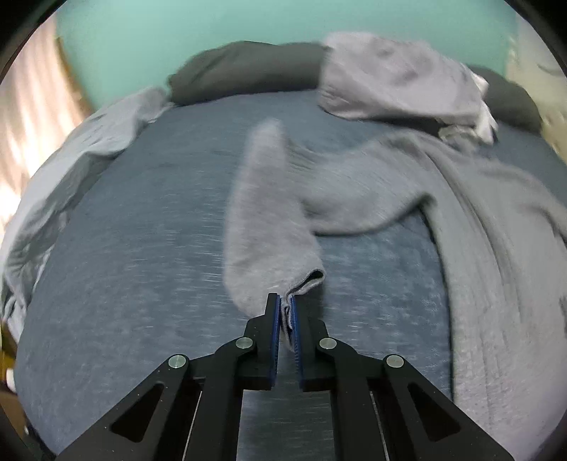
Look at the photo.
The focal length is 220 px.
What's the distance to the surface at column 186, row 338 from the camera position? Around 0.197 meters.
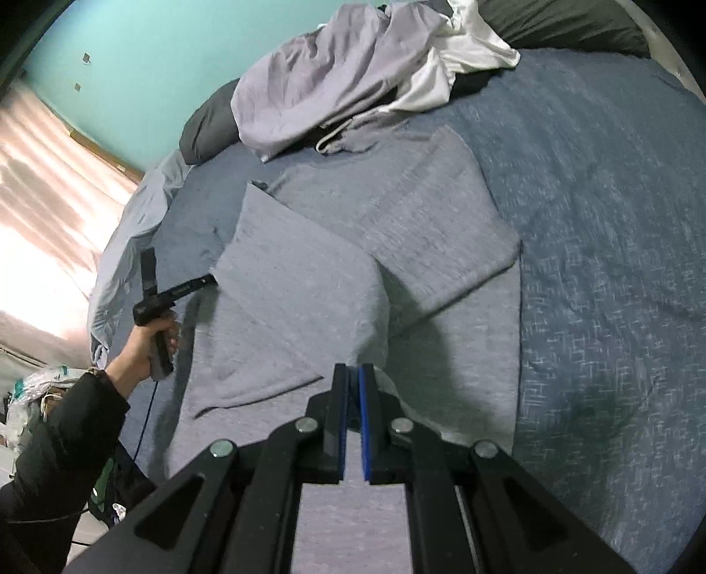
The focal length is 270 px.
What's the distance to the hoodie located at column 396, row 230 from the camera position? Around 0.303 meters.
